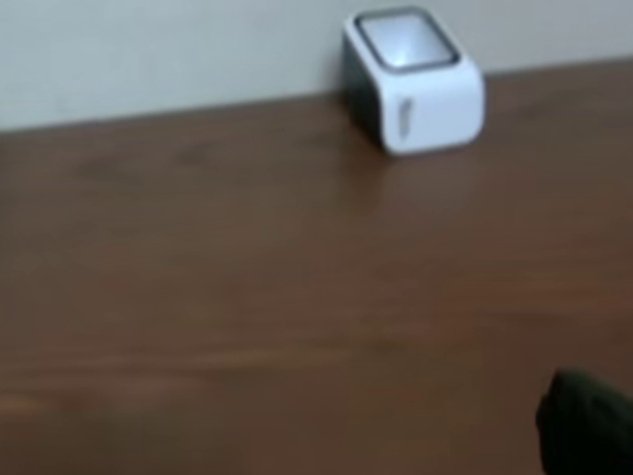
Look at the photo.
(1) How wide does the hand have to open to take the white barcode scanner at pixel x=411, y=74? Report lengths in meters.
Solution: 0.115 m.
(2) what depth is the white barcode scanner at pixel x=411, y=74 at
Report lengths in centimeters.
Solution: 49.6 cm.
